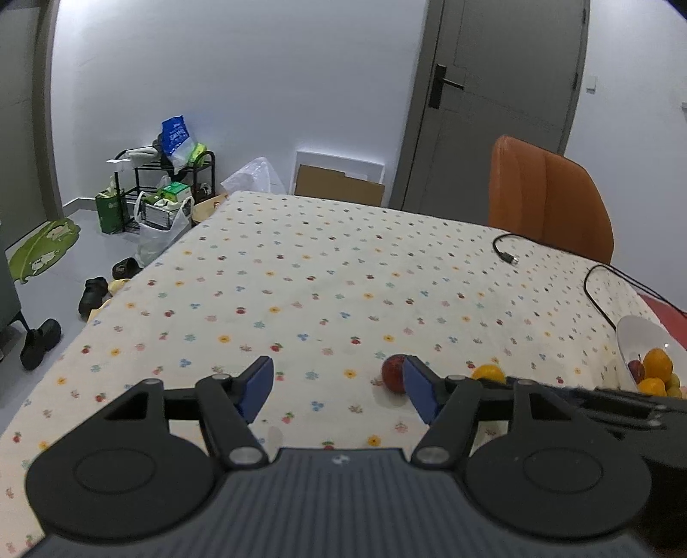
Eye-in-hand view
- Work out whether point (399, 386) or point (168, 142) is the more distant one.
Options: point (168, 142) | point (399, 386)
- point (168, 142)
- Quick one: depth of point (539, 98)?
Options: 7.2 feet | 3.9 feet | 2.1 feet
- 3.9 feet
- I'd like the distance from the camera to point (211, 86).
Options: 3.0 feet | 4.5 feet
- 4.5 feet
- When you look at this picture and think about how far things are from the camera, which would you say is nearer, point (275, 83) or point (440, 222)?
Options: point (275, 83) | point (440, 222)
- point (440, 222)
